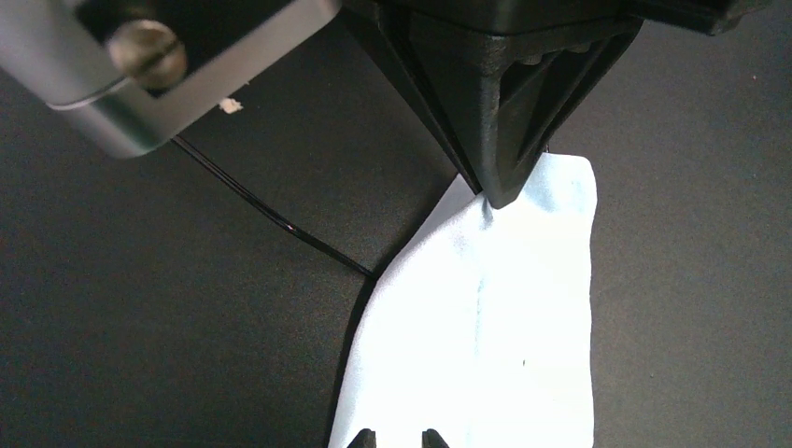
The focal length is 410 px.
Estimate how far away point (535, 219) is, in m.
0.175
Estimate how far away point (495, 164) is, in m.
0.120
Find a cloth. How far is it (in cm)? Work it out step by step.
Location: (469, 361)
Edges: (370, 299), (589, 303)
Span in pixels = √((589 − 370)² + (303 − 299)²) = 219 px
Real span ≈ 9.2 cm
Depth = focal length × real span / span in pixels = 410 × 9.2 / 219 = 17.2 cm
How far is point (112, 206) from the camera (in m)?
0.161
